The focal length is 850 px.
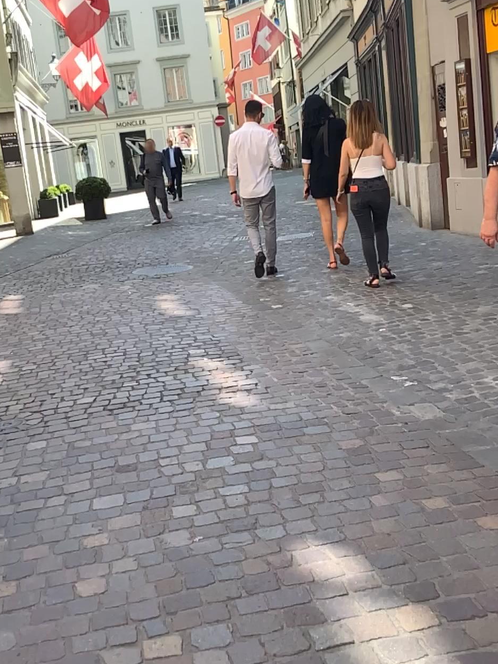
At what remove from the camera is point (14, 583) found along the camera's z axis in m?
2.75

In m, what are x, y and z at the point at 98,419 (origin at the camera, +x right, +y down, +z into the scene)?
(-0.77, 0.44, 4.35)

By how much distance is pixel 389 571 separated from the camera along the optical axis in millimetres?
2596

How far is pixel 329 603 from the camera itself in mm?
2448

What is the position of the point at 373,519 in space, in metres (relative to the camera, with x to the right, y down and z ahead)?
(0.43, 0.64, 2.96)

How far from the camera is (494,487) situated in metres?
3.15

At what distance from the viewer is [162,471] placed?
11.7 ft

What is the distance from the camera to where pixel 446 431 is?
12.4 feet

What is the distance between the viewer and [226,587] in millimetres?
2584

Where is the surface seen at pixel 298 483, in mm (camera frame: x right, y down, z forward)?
(189, 584, 3321)

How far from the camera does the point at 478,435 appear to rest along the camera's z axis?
12.1ft

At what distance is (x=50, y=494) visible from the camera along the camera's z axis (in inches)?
135
